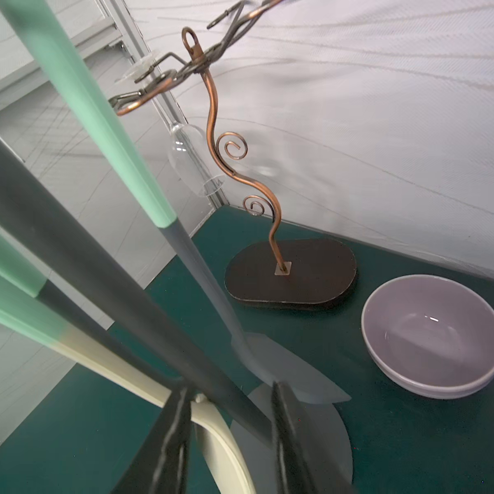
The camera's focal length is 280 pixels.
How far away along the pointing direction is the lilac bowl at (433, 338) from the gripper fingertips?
6.7 inches.
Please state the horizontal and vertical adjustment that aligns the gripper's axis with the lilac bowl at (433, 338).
Right by 9.0 inches; down by 5.5 inches.
